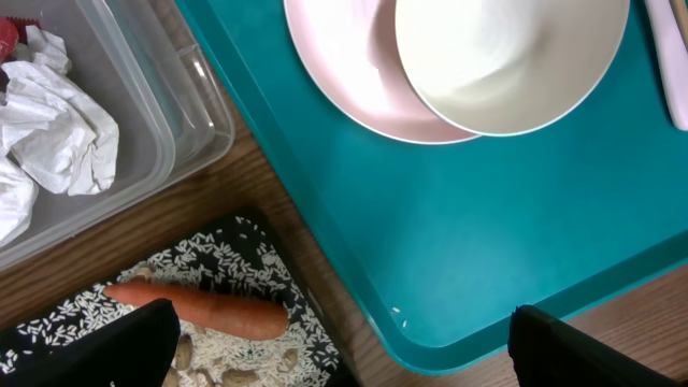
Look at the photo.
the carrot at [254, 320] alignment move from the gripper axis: left by 6 cm, down by 12 cm
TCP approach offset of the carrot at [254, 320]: 11 cm
